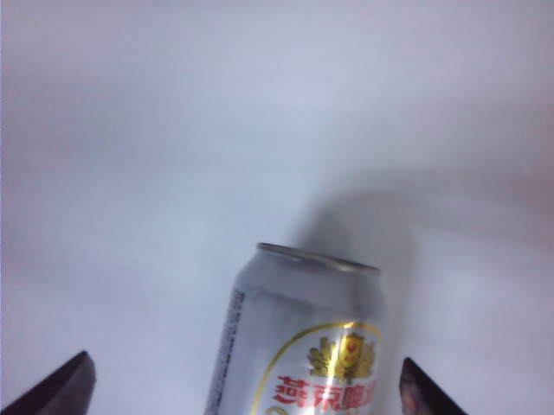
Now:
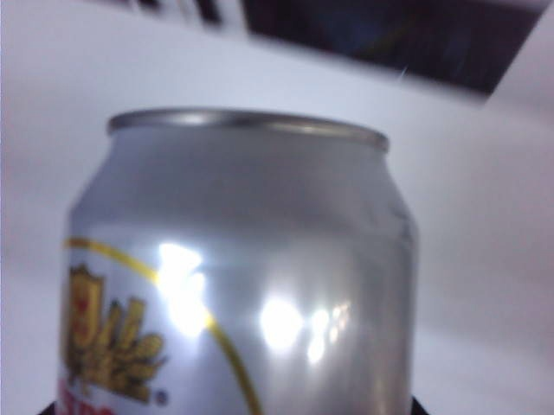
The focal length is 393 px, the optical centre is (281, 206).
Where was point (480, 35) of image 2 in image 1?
out of view
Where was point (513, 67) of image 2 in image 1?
out of view
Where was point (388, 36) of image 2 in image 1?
out of view
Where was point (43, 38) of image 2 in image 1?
out of view
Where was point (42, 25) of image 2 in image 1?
out of view
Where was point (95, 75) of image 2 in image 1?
[37, 13]
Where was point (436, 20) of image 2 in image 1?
out of view
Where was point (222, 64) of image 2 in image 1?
out of view
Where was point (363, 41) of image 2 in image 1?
out of view
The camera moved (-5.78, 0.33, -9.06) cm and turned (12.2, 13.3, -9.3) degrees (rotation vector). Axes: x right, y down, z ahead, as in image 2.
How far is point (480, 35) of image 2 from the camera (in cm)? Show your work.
Match in image 1: out of view, so can't triangulate
Estimated depth ≈ 33.0 cm
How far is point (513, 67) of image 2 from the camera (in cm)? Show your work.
Match in image 1: out of view, so can't triangulate
Estimated depth ≈ 34.5 cm
